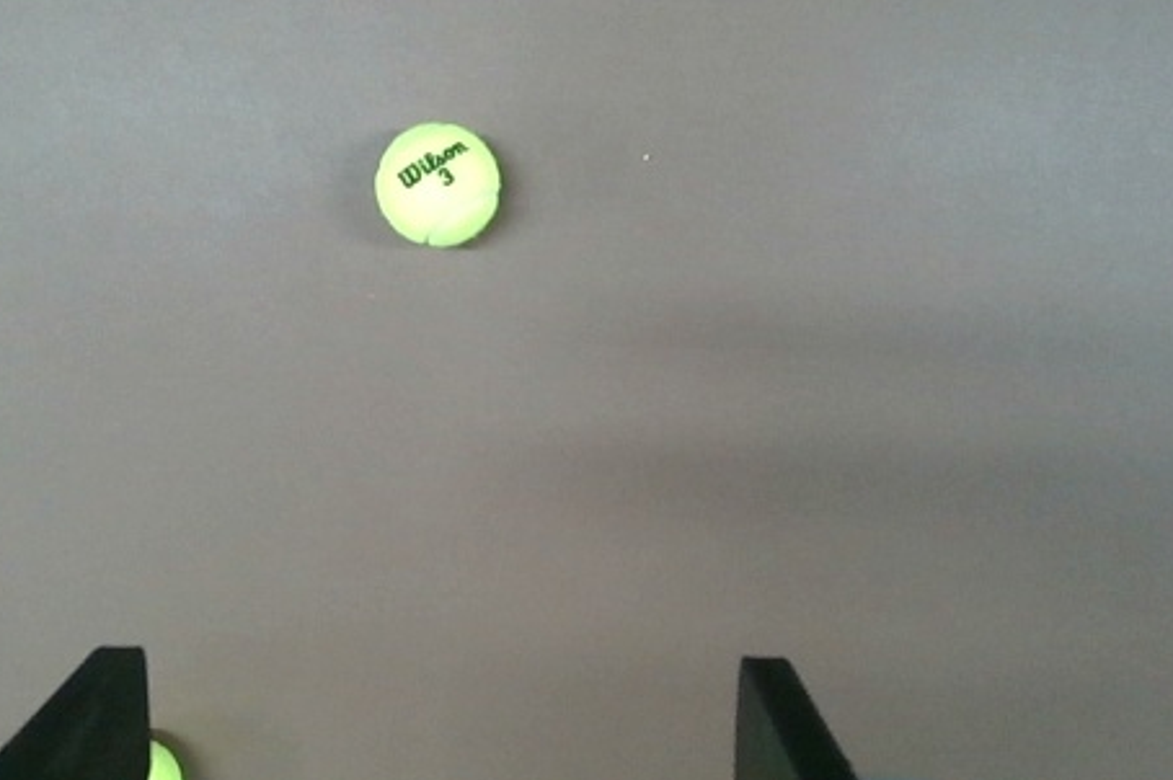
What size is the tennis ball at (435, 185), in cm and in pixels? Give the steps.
Actual size ≈ 6.8 cm
Edges: (375, 185), (499, 185)
Size in pixels = 499 − 375 = 124 px
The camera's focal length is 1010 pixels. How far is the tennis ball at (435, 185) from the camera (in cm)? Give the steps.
Distance from the camera = focal length × actual size ÷ size in pixels = 1010 × 6.8 ÷ 124 = 55.4 cm
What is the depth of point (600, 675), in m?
0.64
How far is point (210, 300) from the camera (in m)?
0.61
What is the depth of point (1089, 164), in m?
0.60
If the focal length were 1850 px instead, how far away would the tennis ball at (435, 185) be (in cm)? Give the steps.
Distance from the camera = focal length × actual size ÷ size in pixels = 1850 × 6.8 ÷ 124 = 101.5 cm
